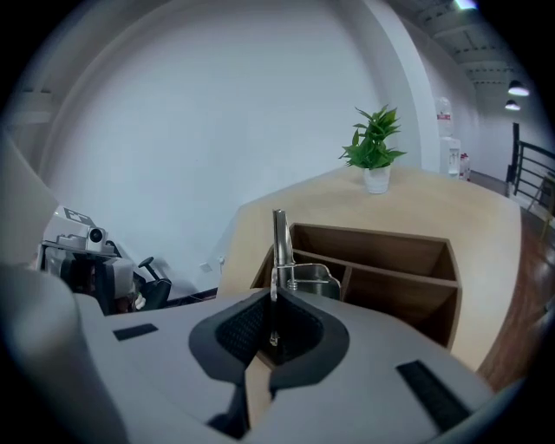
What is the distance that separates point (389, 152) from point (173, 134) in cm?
109.1

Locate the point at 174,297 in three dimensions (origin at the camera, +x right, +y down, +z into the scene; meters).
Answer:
(-1.201, 0.877, 1.205)

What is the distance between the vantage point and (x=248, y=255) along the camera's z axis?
0.361 metres

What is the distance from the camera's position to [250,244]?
0.406m

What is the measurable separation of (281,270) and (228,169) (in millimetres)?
818

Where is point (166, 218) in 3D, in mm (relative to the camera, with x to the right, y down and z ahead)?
(-828, -38, 828)

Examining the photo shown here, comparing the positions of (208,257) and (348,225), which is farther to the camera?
(208,257)

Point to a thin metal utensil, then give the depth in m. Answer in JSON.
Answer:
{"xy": [280, 243], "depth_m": 0.127}

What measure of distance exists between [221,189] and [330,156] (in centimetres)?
78.1

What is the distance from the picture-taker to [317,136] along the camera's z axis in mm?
753

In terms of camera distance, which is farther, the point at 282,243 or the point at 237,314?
the point at 282,243

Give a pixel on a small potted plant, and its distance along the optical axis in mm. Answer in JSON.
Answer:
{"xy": [372, 143], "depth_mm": 301}

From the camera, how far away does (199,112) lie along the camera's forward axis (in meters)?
0.586

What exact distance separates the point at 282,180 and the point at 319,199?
40.9cm

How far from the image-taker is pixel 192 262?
1.030 metres

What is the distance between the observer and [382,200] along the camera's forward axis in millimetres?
342

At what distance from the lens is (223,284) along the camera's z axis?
0.958ft

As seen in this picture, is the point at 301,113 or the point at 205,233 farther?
the point at 205,233

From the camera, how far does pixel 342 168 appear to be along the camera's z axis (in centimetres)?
80.4
